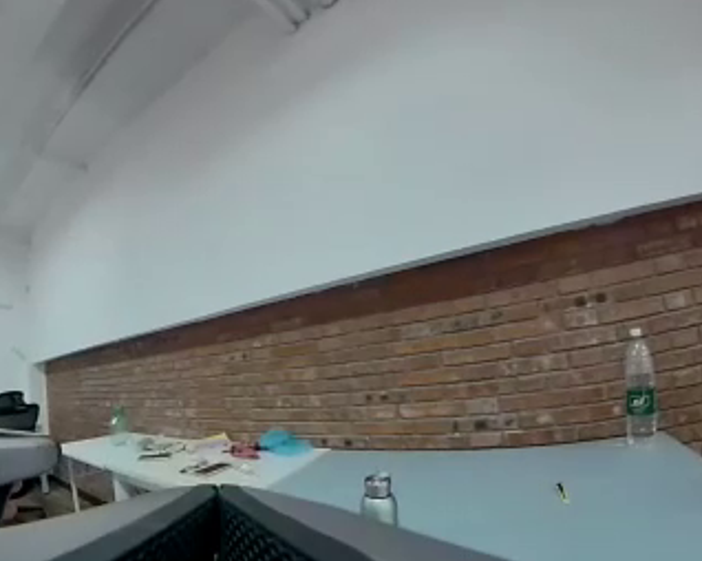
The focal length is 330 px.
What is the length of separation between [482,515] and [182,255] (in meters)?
1.615

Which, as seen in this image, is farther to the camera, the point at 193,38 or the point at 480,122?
the point at 193,38

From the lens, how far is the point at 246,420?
1.409 metres

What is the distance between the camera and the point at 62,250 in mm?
2265

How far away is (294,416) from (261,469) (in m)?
0.351

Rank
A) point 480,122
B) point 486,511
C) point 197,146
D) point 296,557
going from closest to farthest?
point 296,557, point 486,511, point 480,122, point 197,146

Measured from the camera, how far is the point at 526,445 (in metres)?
1.020

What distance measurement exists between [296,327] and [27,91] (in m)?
2.397

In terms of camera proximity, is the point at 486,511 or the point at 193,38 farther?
the point at 193,38

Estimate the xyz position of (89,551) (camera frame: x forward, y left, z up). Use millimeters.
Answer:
(43, 53, -60)

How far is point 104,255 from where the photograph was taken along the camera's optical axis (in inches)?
75.47

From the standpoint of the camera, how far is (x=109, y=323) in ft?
5.862

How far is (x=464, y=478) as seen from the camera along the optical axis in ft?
2.774

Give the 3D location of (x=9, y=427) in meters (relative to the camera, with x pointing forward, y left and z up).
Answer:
(1.256, 2.124, -0.906)

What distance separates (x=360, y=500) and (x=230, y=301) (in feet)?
3.187

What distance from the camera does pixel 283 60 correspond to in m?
1.504

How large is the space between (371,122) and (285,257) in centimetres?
60.3

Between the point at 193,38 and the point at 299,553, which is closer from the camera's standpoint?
the point at 299,553

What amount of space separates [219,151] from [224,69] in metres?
0.541

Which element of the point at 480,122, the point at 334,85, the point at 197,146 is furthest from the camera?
the point at 197,146

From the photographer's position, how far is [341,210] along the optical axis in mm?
1266

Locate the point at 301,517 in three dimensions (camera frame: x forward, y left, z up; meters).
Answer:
(0.078, 0.009, -0.064)

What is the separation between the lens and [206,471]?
930 mm
